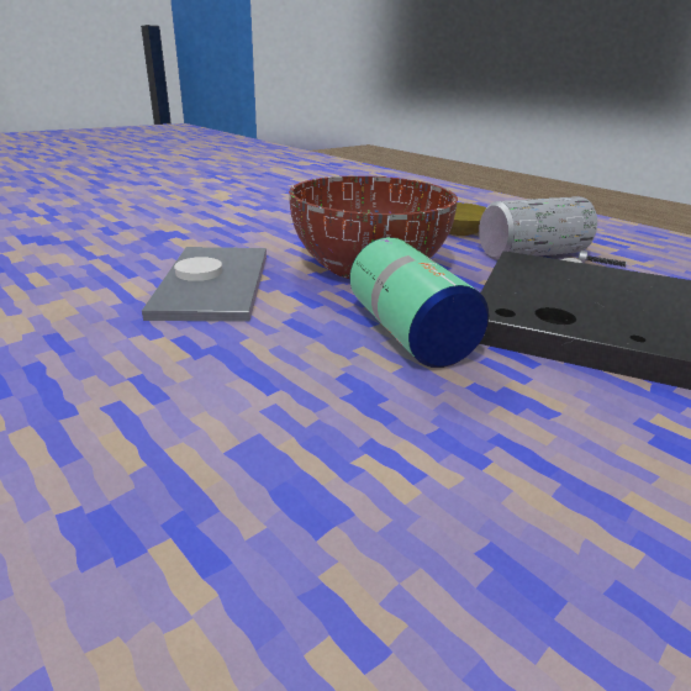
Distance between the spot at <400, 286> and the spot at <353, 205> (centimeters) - 26.8 cm
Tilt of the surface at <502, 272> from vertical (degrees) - 90 degrees
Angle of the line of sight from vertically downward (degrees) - 61 degrees
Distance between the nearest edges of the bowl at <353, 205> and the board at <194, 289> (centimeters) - 4.5 cm
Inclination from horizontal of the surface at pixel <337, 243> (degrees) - 74 degrees
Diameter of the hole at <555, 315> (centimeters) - 3.3 cm
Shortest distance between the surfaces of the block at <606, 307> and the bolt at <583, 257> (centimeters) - 6.1 cm
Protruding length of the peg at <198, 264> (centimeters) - 0.8 cm
